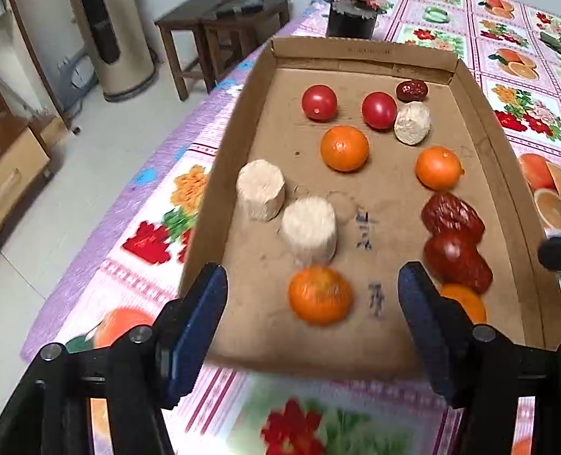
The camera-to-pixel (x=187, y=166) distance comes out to 26 centimetres.
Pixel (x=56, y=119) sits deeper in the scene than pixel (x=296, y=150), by 130 centimetres.
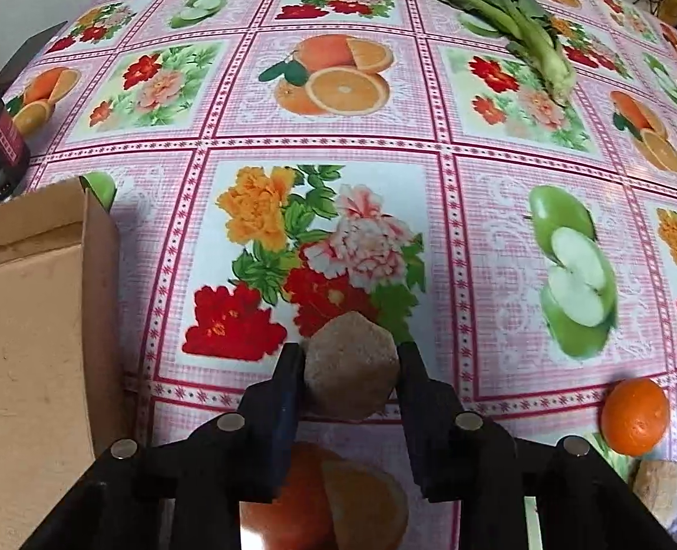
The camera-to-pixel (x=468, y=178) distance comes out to 16 centimetres.
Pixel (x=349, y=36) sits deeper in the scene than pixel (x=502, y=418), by 9 centimetres.
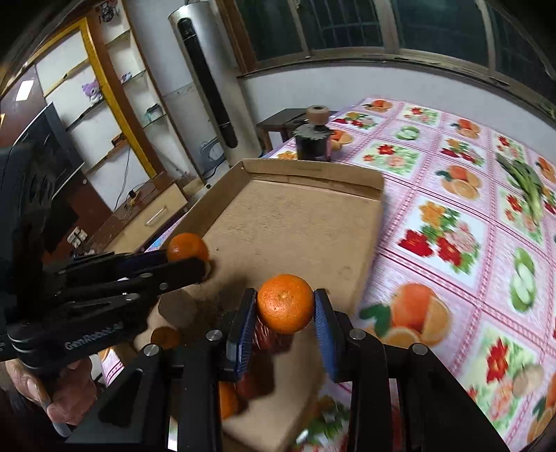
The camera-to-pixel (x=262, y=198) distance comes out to 29 centimetres.
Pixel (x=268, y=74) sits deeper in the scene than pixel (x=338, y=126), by 100 centimetres.
